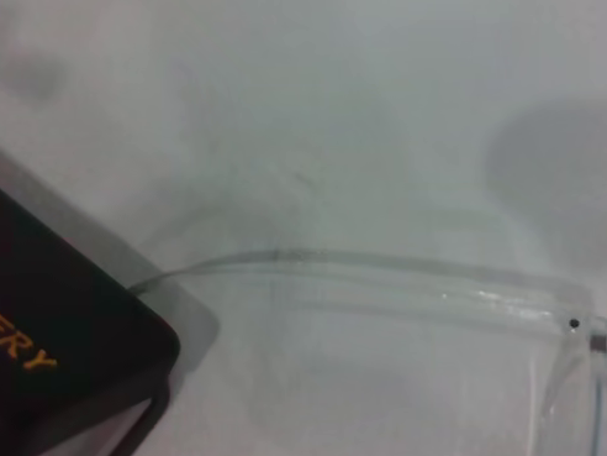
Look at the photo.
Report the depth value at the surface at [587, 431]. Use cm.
Estimated at 20.0 cm.
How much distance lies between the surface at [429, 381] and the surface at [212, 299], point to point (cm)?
Just about 6.8 cm.
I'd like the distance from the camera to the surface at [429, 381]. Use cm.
20.9 cm or so.
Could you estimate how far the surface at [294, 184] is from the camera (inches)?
It's about 9.1 in away.
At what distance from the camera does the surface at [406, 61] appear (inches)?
About 9.4 in from the camera.
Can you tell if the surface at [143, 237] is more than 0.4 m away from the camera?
No
